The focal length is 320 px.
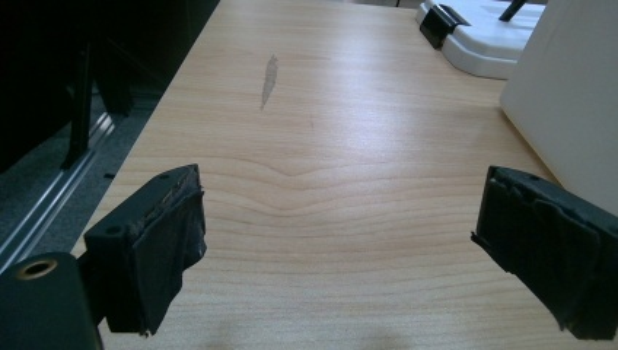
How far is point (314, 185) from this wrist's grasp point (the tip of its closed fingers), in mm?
56

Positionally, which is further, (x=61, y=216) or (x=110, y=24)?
(x=110, y=24)

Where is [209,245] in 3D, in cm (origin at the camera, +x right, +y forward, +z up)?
(-4.3, 13.7, -3.0)

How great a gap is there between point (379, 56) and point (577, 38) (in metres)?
0.156

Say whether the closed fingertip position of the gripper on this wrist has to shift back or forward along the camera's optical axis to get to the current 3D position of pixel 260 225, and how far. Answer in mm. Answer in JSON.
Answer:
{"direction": "forward", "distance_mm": 33}

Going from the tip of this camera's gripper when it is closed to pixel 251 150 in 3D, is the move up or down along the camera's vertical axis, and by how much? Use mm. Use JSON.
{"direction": "up", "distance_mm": 22}

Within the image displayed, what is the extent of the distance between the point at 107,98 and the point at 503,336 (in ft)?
4.408

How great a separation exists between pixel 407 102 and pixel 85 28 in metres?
1.079

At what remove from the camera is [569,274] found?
6.7 centimetres

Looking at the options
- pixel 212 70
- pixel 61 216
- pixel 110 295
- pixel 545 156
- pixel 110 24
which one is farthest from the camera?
pixel 110 24

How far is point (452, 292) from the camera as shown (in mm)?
132

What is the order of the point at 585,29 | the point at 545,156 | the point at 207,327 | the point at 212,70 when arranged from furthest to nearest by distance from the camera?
the point at 212,70 > the point at 545,156 > the point at 585,29 > the point at 207,327

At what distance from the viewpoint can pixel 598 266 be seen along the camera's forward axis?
0.064 metres

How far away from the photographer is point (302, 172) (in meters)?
0.176

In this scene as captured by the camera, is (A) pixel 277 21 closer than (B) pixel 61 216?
Yes

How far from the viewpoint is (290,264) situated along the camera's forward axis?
0.134 meters

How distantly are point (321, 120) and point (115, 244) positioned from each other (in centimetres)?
16.8

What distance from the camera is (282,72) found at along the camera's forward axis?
26.0cm

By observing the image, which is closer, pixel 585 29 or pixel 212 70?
pixel 585 29

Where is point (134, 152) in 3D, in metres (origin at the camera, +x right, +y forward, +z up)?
(-0.097, 0.175, 0.013)

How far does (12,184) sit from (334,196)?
1.144 metres

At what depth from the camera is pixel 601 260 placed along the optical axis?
0.064 metres

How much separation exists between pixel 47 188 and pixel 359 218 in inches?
42.81

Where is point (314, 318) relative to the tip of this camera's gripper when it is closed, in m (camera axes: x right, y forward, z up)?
(-0.008, 0.005, -0.046)

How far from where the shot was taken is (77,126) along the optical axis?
3.183 feet

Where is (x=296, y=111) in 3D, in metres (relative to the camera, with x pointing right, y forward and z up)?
(-0.009, 0.219, 0.044)

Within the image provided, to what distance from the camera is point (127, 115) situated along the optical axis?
1216 mm
